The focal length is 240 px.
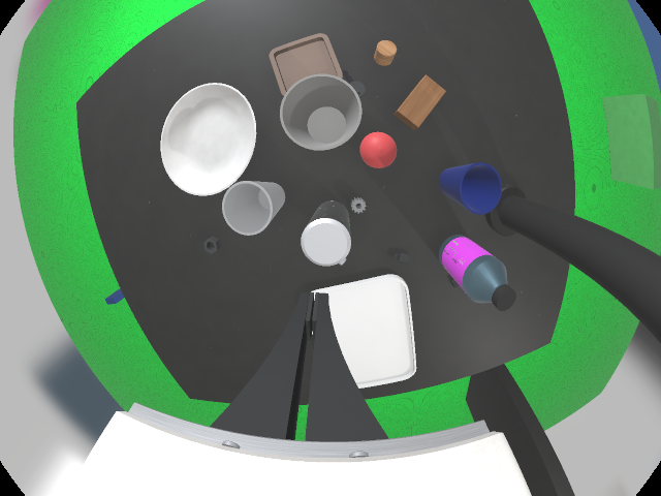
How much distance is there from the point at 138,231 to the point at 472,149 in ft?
2.144

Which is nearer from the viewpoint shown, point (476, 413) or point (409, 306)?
point (409, 306)

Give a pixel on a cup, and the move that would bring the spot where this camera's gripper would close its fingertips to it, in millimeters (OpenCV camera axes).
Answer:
(252,206), offset (-107, -93, 209)

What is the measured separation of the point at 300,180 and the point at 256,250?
0.140 meters

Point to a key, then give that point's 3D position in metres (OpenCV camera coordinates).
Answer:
(355, 84), at (0.037, -0.242, 0.305)

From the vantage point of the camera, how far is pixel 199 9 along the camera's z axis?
0.254 metres

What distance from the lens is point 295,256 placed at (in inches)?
15.91

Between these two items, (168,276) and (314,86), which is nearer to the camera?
(314,86)

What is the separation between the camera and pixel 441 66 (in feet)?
0.934

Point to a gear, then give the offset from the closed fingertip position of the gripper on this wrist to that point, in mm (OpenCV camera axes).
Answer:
(360, 208), offset (53, -89, 209)

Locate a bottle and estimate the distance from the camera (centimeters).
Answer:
(476, 272), 27.1 centimeters

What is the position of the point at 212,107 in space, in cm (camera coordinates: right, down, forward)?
(-19.3, -22.8, 32.1)

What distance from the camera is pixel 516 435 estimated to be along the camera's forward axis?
0.814 meters

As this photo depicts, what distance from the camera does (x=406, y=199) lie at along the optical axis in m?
0.362

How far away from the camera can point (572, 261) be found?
0.175m

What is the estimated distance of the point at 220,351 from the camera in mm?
496

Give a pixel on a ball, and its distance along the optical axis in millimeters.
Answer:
[378,150], 293 millimeters

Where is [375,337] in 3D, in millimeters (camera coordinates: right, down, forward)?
(87, 173, 447)

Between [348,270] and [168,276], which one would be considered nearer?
[348,270]

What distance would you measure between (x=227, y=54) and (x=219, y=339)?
0.566 meters

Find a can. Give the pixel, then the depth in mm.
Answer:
[327, 235], 249 mm

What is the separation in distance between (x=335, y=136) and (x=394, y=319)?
1.088 ft

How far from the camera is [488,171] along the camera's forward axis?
261 mm
